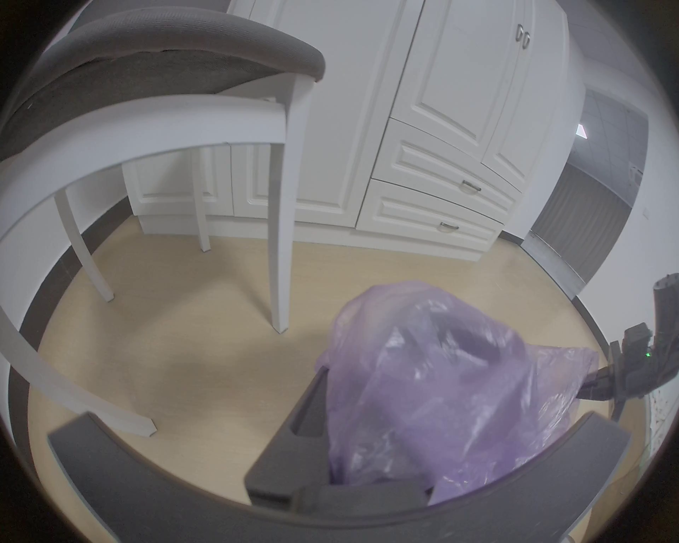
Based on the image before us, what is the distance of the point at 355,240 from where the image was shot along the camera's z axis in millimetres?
683

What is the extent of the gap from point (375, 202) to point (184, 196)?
23.89 inches

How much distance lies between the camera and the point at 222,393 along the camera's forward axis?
0.249 m

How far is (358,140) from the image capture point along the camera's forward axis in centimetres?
43.0

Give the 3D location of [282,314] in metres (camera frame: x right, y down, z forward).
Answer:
(-0.107, 0.079, 0.333)

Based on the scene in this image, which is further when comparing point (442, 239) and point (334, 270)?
point (442, 239)

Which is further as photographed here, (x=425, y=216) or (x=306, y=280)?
(x=425, y=216)

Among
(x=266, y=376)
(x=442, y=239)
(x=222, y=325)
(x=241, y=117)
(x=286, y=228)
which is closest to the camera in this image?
(x=241, y=117)

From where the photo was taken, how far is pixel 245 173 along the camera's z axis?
43.7 centimetres

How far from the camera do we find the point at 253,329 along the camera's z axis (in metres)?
0.360

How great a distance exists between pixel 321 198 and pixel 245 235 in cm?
28.8

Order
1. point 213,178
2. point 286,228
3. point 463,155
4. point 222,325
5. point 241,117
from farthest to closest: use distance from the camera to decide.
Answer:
point 463,155
point 213,178
point 222,325
point 286,228
point 241,117

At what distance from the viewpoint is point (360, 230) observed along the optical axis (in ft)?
2.135

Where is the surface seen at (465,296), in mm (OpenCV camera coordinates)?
(497, 94, 634)

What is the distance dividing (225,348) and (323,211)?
461 millimetres

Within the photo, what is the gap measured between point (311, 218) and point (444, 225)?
1.714 feet

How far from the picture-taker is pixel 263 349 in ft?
1.095

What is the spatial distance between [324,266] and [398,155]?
406mm

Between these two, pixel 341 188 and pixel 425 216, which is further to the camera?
pixel 425 216

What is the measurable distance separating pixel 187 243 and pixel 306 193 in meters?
0.431

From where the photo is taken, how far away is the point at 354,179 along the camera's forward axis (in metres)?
0.508

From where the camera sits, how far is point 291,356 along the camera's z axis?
338 mm

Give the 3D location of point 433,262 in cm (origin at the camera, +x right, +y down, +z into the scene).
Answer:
(41.7, -4.4, 76.1)
